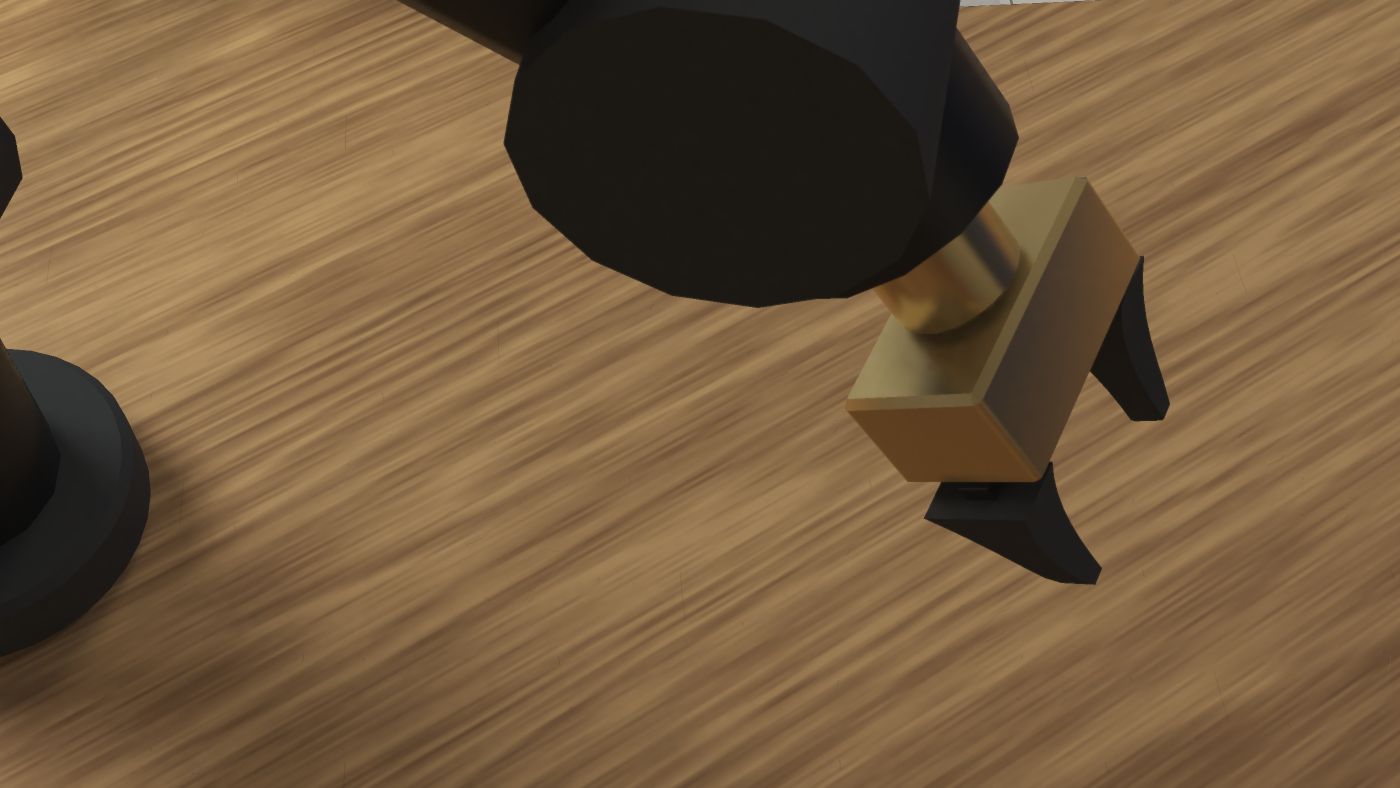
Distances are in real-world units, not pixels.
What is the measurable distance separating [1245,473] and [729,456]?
22.8 cm

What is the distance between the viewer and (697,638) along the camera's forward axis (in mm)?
723

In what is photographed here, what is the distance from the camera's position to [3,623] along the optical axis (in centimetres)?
69.7

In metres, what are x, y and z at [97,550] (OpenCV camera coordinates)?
(-0.247, 0.064, 0.712)

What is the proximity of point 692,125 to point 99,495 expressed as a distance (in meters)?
0.41

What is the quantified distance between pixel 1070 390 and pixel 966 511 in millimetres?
48

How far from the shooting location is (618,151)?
432 mm

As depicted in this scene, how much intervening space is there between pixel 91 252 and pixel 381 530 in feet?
0.73

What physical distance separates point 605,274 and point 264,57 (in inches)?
9.30

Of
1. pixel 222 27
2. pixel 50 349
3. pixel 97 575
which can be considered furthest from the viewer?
pixel 222 27

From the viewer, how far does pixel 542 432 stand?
781 mm

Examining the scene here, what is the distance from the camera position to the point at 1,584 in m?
0.70

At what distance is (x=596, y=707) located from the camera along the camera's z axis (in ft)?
2.31

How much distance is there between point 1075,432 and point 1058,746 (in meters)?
0.15

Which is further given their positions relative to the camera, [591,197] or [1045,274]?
[1045,274]

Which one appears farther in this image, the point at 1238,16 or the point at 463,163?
the point at 1238,16

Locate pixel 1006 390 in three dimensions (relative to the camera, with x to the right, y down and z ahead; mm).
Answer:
(87, -1, 491)

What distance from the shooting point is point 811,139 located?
0.42 metres

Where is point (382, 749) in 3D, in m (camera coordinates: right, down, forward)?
(-0.127, 0.142, 0.695)

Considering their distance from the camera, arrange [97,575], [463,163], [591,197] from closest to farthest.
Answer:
[591,197] → [97,575] → [463,163]

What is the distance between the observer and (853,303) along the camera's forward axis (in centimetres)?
82.3

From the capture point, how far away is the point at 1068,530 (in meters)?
0.54
